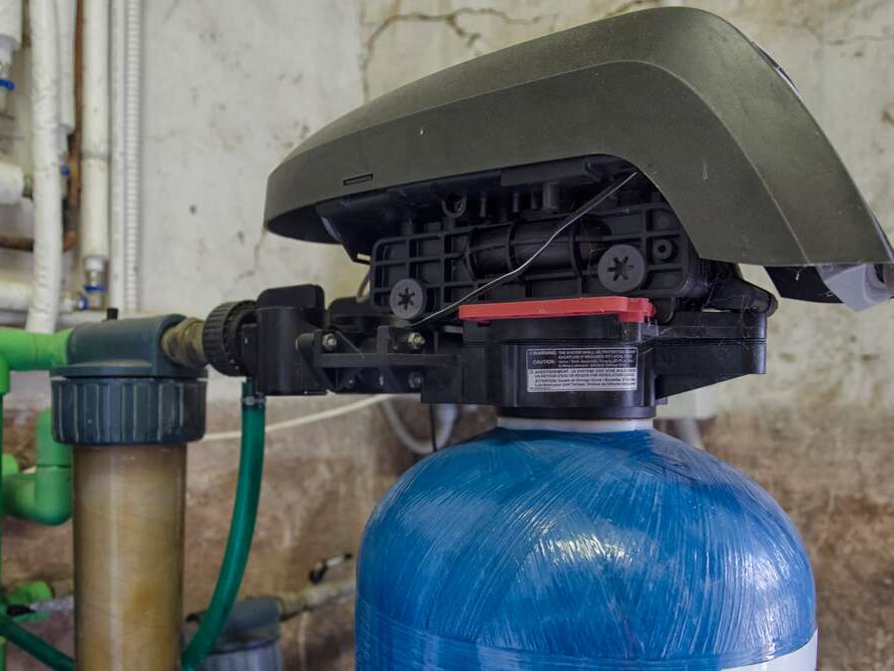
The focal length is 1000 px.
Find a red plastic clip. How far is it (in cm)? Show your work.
Location: (560, 309)
Edges: (459, 311), (652, 307)
Span in pixels = sqrt((652 - 459)**2 + (311 - 307)**2) = 193 px
True span ~ 11.7 cm
Depth = focal length * true span / span in pixels = 1000 * 11.7 / 193 = 60.6 cm
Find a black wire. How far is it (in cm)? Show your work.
Location: (532, 259)
Edges: (412, 327), (635, 173)
Span in pixels = sqrt((635 - 412)**2 + (327 - 173)**2) = 271 px
True span ~ 16.2 cm
Depth = focal length * true span / span in pixels = 1000 * 16.2 / 271 = 59.8 cm
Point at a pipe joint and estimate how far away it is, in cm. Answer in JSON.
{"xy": [7, 356], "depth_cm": 74.8}
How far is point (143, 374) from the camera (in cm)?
72.9
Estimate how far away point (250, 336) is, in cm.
71.6
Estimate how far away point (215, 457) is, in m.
1.05
